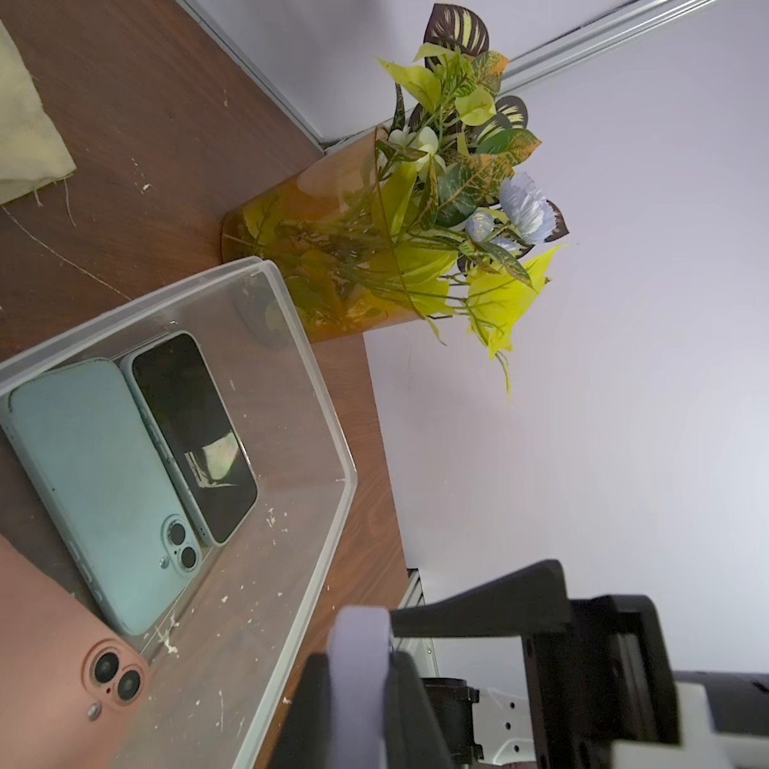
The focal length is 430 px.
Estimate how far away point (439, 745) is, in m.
0.067
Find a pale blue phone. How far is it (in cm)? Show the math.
Position in the image: (71, 420)
Edge pixels: (55, 523), (163, 464)
Size in pixels = sqrt((163 - 55)^2 + (523 - 464)^2) = 123 px
Real size: about 7.0 cm
Distance from the camera = focal length * real size / size in pixels = 430 * 7.0 / 123 = 24.5 cm
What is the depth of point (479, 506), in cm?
73.1
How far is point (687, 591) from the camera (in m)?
0.632
